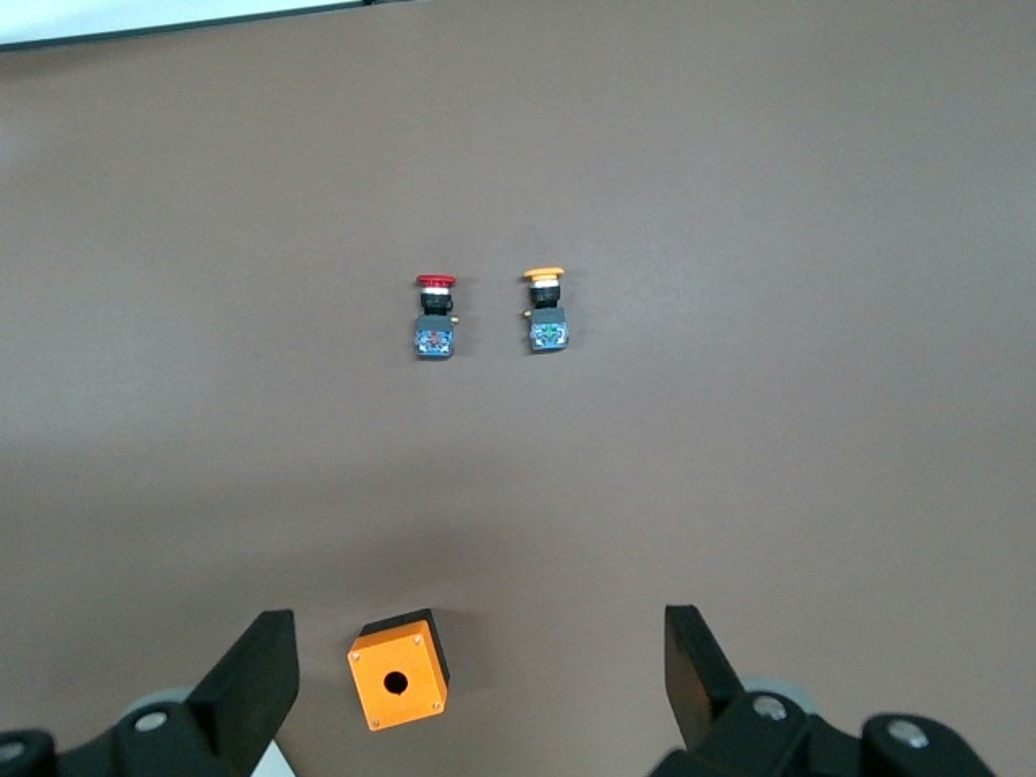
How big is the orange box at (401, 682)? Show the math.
Actual size ~ 9.3 cm
Opposite edges: (385, 621), (412, 719)
Apparent size = sqrt((412 - 385)**2 + (719 - 621)**2) = 102 px
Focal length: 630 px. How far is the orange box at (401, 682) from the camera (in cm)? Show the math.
Depth = focal length * actual size / apparent size = 630 * 9.3 / 102 = 57.4 cm
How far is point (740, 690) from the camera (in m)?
0.115
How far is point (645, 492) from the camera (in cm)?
62.7
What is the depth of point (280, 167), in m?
0.609
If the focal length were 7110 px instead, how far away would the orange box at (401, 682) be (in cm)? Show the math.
Depth = focal length * actual size / apparent size = 7110 * 9.3 / 102 = 648.3 cm
